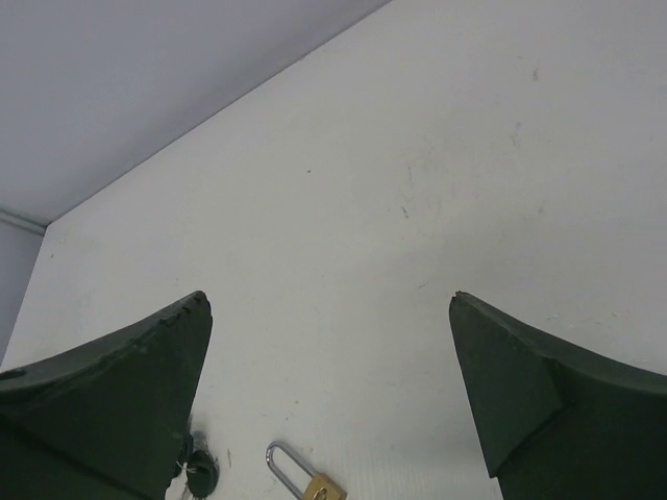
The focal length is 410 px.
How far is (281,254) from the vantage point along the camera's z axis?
413 millimetres

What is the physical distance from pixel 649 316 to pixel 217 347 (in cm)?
36.0

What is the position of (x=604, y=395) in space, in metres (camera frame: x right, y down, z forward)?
(0.044, 0.023, 0.065)

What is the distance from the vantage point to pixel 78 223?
76.8 centimetres

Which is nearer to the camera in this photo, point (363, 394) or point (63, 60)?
point (363, 394)

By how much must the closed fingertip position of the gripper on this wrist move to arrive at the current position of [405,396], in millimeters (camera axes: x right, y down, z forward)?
(52, 84, 137)

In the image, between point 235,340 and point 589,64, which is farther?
point 235,340

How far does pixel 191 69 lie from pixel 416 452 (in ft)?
1.829

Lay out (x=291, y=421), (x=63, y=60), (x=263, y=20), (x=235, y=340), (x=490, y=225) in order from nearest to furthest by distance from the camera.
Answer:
(x=490, y=225) < (x=291, y=421) < (x=235, y=340) < (x=263, y=20) < (x=63, y=60)

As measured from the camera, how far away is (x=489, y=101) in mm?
339

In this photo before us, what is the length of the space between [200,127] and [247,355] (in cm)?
39.3

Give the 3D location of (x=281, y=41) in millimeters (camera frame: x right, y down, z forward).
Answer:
(-71, -282, 536)

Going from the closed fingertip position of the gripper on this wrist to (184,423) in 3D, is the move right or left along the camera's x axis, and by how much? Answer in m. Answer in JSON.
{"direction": "left", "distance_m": 0.045}

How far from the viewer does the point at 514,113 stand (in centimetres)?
32.2

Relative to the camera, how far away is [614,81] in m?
0.286

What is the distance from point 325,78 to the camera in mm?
483

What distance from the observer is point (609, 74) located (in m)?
0.290

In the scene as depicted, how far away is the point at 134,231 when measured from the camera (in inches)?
24.35

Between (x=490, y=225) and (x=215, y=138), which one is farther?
(x=215, y=138)

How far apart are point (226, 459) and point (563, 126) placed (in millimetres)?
387

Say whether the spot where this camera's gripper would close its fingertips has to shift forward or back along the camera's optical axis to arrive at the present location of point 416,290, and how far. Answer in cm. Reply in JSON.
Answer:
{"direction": "forward", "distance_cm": 16.4}

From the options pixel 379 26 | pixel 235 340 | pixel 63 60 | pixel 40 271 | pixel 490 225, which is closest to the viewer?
pixel 490 225

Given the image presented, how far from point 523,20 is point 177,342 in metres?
0.389

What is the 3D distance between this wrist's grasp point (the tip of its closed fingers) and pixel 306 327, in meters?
0.218

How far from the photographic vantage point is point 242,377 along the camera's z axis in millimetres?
382

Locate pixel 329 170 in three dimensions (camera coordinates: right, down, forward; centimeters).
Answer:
(-0.5, -8.5, 42.0)

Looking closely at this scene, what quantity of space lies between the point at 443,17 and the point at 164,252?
0.440m
